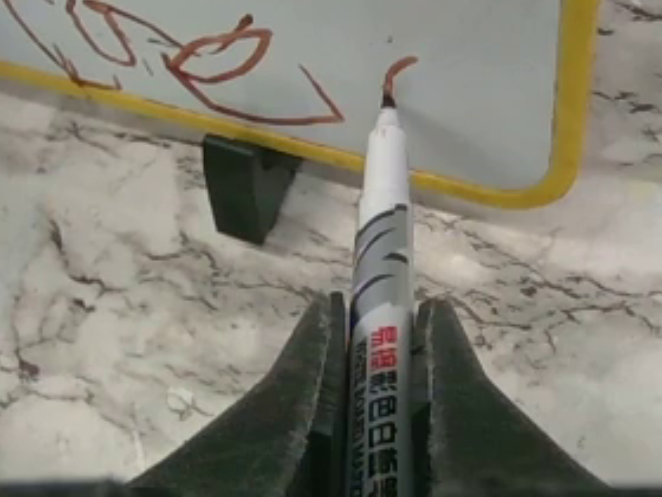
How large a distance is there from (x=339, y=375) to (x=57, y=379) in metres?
0.159

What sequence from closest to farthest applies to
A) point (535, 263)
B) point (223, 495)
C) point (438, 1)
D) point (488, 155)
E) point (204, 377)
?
point (223, 495), point (438, 1), point (488, 155), point (535, 263), point (204, 377)

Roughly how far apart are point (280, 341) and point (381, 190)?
8.4 centimetres

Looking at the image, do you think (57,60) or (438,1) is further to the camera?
(57,60)

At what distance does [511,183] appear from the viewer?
0.642ft

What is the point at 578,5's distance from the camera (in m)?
0.147

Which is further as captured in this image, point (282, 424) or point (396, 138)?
point (396, 138)

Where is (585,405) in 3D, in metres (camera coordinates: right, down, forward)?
(0.059, 0.036, 0.210)

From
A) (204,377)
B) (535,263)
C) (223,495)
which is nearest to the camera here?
(223,495)

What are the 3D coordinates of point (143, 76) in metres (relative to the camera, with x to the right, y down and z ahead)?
(-0.044, -0.041, 0.224)

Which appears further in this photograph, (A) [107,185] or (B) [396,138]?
(A) [107,185]

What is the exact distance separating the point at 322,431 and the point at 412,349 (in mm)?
34

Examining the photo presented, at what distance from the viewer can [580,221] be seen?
21.6cm

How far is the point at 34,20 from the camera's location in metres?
0.223

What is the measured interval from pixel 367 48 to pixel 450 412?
0.098 metres

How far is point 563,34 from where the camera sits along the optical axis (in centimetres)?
15.3

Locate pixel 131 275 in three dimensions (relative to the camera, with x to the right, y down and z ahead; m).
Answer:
(-0.052, 0.007, 0.253)

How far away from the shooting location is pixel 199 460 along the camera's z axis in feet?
0.295

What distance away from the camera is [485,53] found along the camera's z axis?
0.542 ft

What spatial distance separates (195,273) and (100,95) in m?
0.051

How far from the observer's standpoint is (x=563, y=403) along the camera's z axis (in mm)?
212

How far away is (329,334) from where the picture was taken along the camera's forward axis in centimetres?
13.1

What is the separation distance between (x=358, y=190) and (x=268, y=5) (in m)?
0.067
